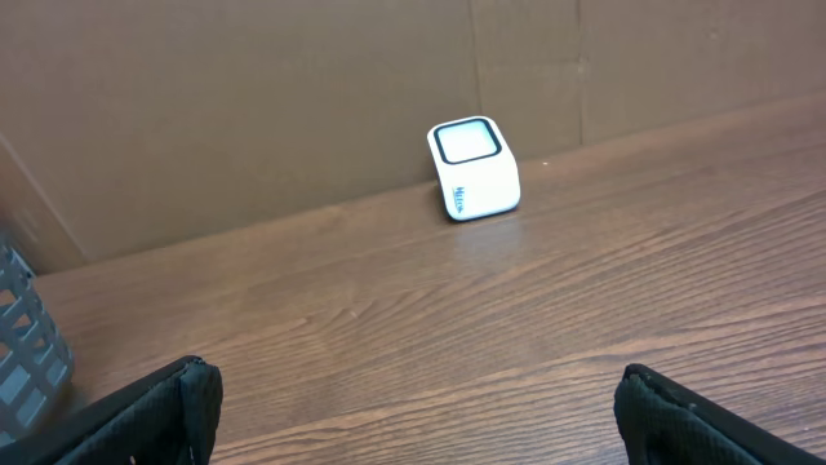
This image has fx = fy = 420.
### Exercise: find the lateral displacement from the fingertips to the grey basket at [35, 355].
Left 278 millimetres.

### After a 84 millimetres push forward along its pointing axis, is the end effector still shy of the grey basket? Answer yes or no.
Yes.

